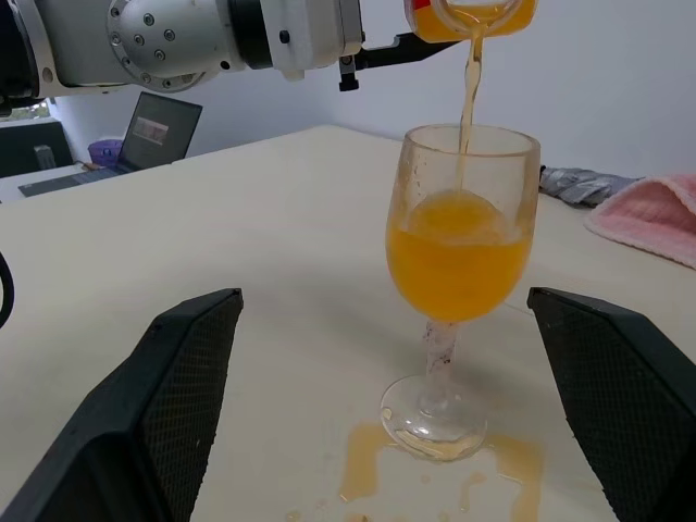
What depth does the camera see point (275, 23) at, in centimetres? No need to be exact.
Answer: About 21 centimetres.
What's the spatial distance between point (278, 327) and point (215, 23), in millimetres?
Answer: 222 millimetres or so.
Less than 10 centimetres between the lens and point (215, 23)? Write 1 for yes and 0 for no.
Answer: 0
